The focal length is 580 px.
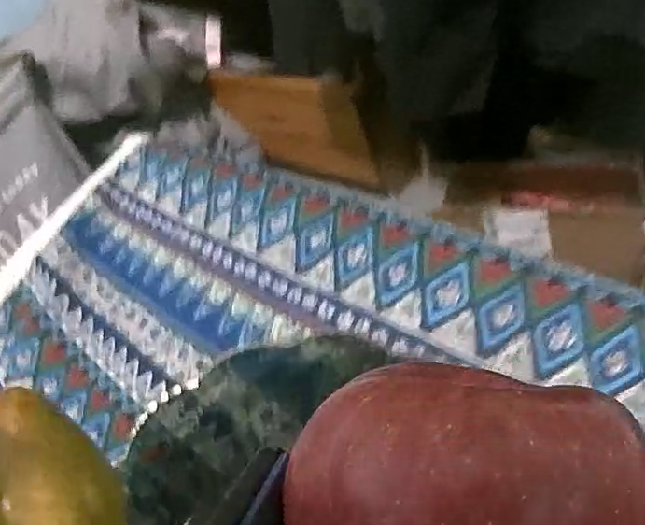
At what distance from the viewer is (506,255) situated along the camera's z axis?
334 millimetres

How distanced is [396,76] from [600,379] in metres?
0.36

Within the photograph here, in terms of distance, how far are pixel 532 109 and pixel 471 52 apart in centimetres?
26.3

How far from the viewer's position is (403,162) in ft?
2.99

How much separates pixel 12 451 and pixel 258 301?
0.855 feet

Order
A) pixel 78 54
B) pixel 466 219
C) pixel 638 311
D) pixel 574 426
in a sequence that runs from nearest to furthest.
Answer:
1. pixel 574 426
2. pixel 638 311
3. pixel 466 219
4. pixel 78 54

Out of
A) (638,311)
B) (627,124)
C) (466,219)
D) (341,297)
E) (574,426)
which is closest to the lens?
(574,426)

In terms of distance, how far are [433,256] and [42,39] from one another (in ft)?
2.42

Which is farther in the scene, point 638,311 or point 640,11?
point 640,11

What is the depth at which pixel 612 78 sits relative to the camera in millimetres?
497

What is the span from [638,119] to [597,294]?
37.3 cm

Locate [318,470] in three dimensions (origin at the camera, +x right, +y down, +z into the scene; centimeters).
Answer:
(-0.2, 3.3, 8.9)

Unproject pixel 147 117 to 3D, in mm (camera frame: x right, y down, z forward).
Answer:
(-291, -232, 884)

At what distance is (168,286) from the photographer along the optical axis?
44.5cm

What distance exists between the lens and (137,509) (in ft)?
1.07

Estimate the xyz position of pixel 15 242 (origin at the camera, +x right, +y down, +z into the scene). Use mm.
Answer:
(-369, -30, 616)

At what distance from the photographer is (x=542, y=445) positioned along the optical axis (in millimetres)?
76

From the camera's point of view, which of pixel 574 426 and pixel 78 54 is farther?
pixel 78 54

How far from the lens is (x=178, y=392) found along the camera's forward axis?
327mm

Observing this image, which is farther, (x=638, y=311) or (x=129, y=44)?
(x=129, y=44)

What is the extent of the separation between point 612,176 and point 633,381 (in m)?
0.46

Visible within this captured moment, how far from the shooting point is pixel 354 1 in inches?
21.68

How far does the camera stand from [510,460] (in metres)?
0.07
